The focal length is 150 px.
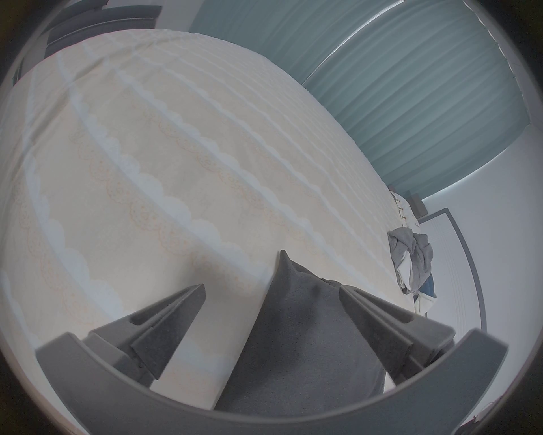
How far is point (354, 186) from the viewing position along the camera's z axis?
377mm

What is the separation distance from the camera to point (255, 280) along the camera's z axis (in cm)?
11.3

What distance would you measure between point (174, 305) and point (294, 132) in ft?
1.054

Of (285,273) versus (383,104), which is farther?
(383,104)

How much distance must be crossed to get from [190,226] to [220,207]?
0.099 feet

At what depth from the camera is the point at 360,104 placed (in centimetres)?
95.1

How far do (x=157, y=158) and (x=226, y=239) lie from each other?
0.093 meters

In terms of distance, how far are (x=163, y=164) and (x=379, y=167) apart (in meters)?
1.719

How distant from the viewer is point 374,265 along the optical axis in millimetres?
265

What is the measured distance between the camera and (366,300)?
0.064 meters

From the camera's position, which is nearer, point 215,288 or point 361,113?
point 215,288

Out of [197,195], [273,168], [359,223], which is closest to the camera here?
[197,195]

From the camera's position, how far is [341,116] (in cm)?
109.0

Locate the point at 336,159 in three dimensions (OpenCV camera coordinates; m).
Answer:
(0.186, -0.166, 0.378)

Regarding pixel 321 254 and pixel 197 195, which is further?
pixel 321 254

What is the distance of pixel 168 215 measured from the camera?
93 millimetres

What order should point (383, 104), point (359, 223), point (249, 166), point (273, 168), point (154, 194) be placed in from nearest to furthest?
point (154, 194), point (249, 166), point (273, 168), point (359, 223), point (383, 104)

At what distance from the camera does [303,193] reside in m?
0.202

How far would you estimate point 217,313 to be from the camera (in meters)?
0.086

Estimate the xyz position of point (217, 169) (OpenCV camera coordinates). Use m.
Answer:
(-0.052, -0.046, 0.134)

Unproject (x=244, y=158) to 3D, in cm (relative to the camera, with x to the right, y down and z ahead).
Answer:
(-3.0, -6.9, 16.2)

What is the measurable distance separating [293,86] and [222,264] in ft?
2.881

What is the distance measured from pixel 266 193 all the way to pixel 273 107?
9.86 inches
